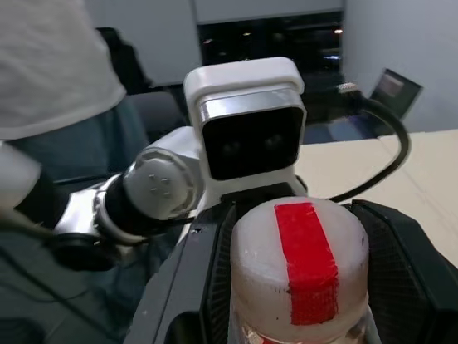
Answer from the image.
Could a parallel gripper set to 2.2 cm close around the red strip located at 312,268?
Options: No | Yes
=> Yes
